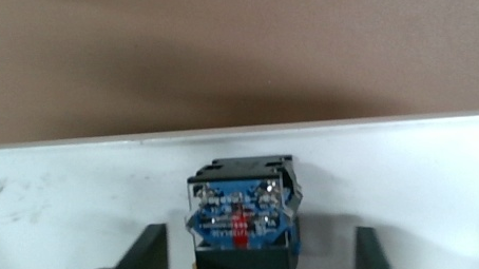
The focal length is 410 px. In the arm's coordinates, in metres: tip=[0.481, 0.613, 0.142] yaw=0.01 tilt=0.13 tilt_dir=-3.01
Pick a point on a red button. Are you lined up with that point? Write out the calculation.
Red button: pixel (243, 231)
Going straight down, the gripper lands at: (263, 240)
Offset right in the picture ≈ -0.003 m
Offset up in the picture ≈ 0.015 m
Picture right, in the arm's axes = (cos(yaw), sin(yaw)) = (cos(0.01), sin(0.01)) = (1.000, 0.010)
Picture up, in the arm's axes = (-sin(yaw), cos(yaw)) = (-0.010, 1.000)
Move = offset right · picture right + offset up · picture up = -0.003 · (1.000, 0.010) + 0.015 · (-0.010, 1.000) = (-0.003, 0.015) m
New position = tip + move = (0.481, 0.613) + (-0.003, 0.015) = (0.478, 0.628) m
Distance to move = √((-0.003)² + 0.015²) = 0.015 m
Lined up (within 0.02 m)? 0.015 < 0.02, so yes
